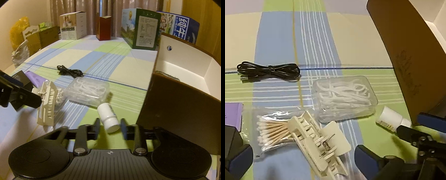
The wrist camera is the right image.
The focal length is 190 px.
The cream plastic clip at x=319, y=146 sits 17.6 centimetres from the camera.
Measured from the camera, the point at x=346, y=104 is 25.3 centimetres away.
Ranking the point at x=260, y=37 and the point at x=386, y=176 by depth, the farther comes out as the point at x=260, y=37.
In this image, the depth of the point at x=361, y=105 is roughly 25.9 centimetres.
